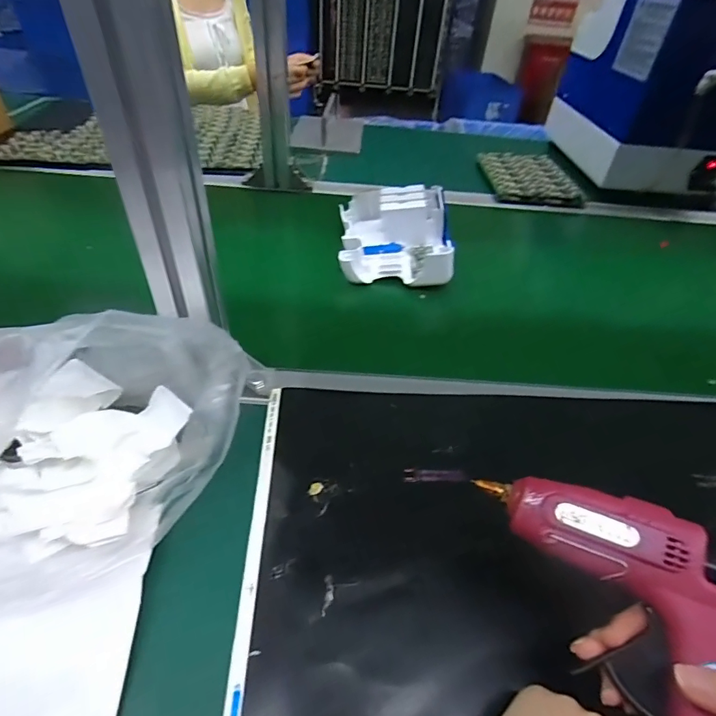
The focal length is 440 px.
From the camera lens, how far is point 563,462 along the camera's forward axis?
0.587 m

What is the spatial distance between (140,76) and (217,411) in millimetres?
209

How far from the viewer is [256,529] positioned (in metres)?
0.319

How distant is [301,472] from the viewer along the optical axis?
1.153 feet

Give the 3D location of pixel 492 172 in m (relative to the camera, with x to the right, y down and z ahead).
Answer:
(0.239, -0.329, 0.783)

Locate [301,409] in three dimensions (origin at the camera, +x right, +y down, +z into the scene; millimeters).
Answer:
(-50, 45, 390)

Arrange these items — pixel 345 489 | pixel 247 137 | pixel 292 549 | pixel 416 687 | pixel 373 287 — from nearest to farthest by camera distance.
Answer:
pixel 416 687 < pixel 292 549 < pixel 345 489 < pixel 373 287 < pixel 247 137

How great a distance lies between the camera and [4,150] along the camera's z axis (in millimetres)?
691

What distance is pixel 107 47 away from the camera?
22.1cm

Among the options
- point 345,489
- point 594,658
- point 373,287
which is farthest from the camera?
point 373,287

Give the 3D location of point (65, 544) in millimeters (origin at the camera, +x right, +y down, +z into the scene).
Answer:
(-183, 116, 275)

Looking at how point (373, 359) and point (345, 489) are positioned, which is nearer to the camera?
point (345, 489)

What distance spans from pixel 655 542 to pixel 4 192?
1.020 m

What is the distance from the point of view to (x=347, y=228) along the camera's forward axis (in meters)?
0.581

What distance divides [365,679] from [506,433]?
0.421 m

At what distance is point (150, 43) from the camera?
0.228 m

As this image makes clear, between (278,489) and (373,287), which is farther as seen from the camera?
(373,287)

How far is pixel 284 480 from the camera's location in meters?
0.346

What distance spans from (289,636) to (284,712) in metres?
0.037

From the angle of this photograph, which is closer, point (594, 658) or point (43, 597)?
point (594, 658)

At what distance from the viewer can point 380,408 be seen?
1.315 ft

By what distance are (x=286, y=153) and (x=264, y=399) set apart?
0.448m

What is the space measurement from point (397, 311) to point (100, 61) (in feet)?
1.307
